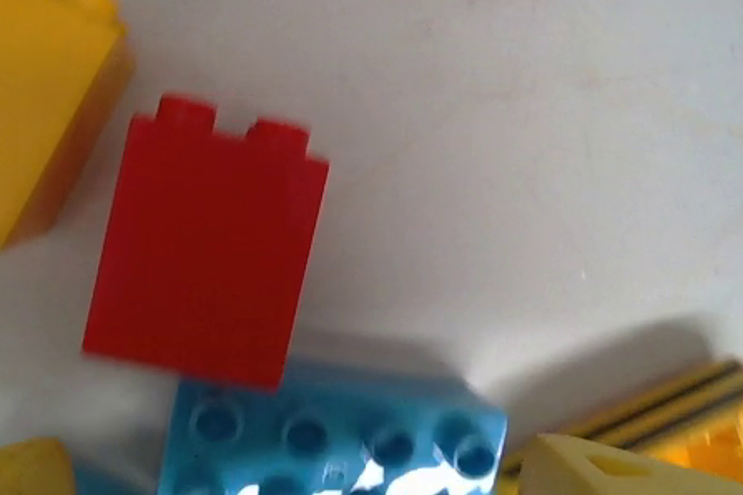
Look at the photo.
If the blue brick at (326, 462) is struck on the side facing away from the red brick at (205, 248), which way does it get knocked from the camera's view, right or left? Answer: Left.
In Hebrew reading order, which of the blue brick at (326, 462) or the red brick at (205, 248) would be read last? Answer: The red brick.
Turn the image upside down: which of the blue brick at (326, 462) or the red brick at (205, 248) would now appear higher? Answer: The blue brick.
